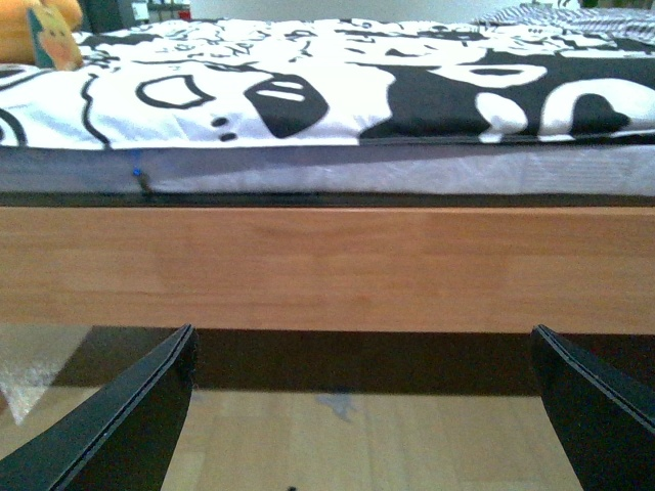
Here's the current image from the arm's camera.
<question>Of point (55, 437) and point (315, 112), which is a longer way from the camera?</question>
<answer>point (315, 112)</answer>
<question>How much distance lies between point (503, 192) and point (608, 166), point to point in inches?</question>
<answer>3.9 inches</answer>
<question>Depth to point (498, 186), please. Give it in inches.</question>
<answer>16.0 inches</answer>
